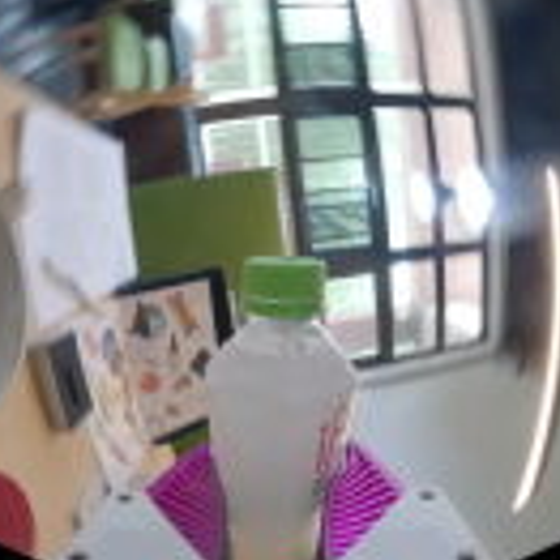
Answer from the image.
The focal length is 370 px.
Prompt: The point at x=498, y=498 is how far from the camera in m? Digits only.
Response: 1.40

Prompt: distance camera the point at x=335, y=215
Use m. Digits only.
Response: 3.00

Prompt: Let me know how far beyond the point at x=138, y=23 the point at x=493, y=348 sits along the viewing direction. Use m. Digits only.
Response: 0.88

